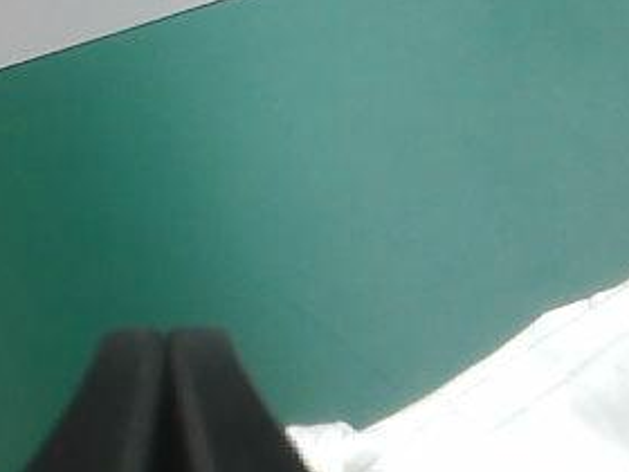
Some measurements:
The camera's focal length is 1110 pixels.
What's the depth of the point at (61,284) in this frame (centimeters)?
64.1
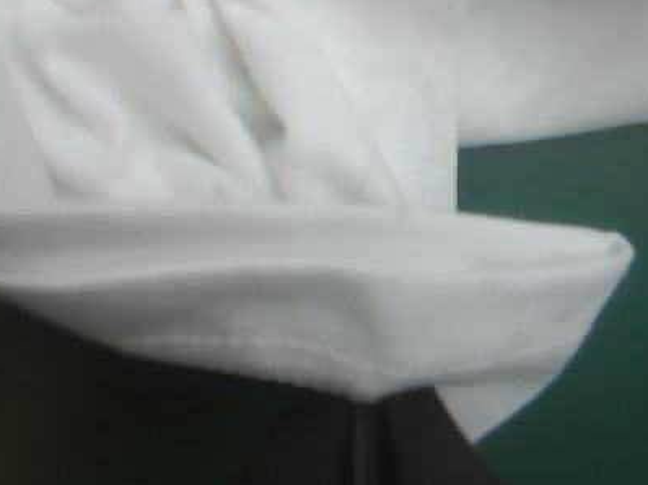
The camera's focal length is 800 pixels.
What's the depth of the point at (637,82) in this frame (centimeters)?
15.5
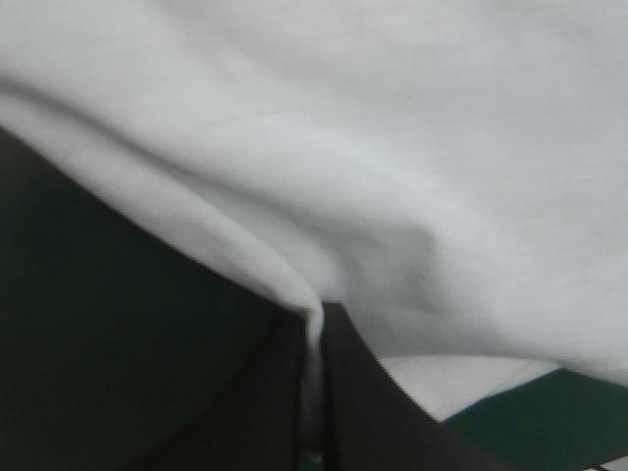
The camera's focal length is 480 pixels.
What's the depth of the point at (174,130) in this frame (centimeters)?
8.9
